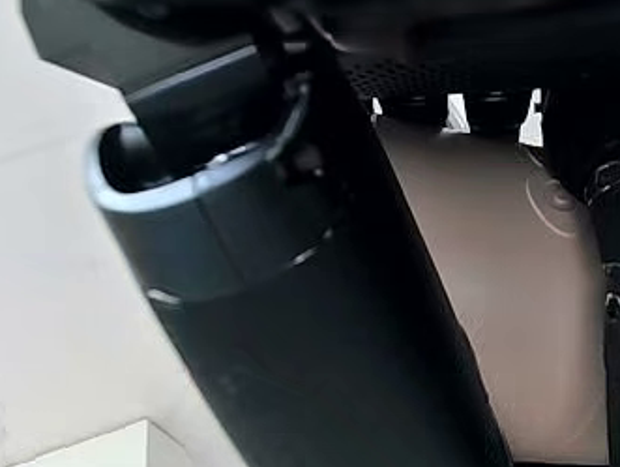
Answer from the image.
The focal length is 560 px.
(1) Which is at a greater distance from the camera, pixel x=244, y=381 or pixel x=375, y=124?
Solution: pixel x=375, y=124
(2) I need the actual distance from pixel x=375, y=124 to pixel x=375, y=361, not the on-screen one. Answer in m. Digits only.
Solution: 0.05
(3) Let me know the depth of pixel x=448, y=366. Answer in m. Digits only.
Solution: 0.07
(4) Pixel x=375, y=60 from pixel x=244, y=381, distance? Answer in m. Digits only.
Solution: 0.05
